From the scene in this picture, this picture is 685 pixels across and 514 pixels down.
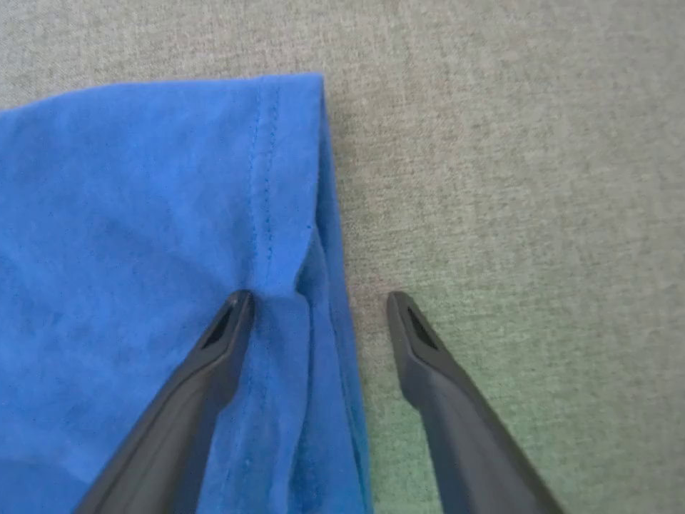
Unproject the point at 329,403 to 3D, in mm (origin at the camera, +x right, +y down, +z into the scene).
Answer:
(-4, 40, 95)

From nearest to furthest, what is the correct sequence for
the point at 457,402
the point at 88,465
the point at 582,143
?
the point at 457,402, the point at 88,465, the point at 582,143

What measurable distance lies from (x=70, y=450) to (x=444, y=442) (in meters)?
0.10

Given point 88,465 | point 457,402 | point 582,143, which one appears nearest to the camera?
point 457,402

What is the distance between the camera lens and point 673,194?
110mm

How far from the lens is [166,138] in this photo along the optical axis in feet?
0.32

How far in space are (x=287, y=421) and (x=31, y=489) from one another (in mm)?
78

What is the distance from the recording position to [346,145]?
109mm

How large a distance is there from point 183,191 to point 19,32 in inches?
3.94

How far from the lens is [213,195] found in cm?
9.6

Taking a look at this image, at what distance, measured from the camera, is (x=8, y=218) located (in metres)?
0.10

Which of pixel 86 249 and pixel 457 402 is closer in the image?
pixel 457 402

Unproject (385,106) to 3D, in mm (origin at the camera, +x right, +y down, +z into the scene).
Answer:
(13, -48, 111)

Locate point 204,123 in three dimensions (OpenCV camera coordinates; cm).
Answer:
(-3.9, -3.8, 9.7)

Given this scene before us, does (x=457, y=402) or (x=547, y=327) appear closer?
(x=457, y=402)

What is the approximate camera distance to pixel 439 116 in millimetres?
111

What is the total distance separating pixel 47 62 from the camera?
11.3 centimetres

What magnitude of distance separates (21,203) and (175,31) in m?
0.07

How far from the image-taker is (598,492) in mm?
100

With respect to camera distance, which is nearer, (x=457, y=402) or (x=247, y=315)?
(x=457, y=402)

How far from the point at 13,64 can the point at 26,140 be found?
47mm

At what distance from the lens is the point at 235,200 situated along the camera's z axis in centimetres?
9.6

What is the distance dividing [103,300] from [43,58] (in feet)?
0.30
